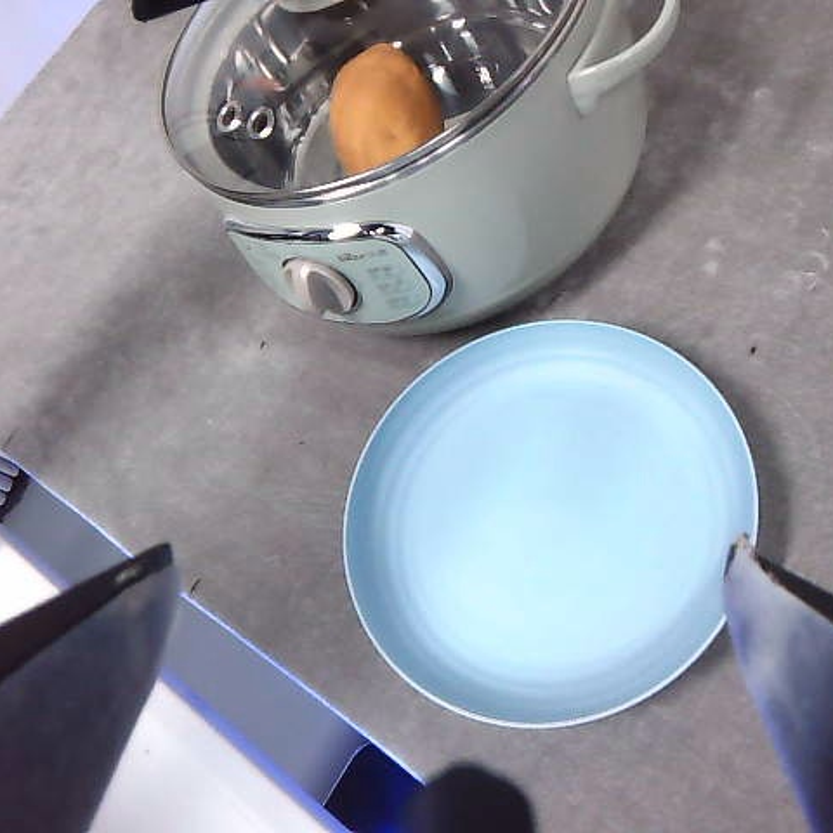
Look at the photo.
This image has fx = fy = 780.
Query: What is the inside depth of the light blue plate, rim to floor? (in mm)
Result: 18
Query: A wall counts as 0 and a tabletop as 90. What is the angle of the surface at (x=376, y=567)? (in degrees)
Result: 57
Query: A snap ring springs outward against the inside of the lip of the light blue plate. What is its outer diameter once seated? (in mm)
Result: 191
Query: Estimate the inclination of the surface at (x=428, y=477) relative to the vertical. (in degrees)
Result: 82
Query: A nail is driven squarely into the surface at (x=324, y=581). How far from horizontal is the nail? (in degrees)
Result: 90
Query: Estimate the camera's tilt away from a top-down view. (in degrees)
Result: 36
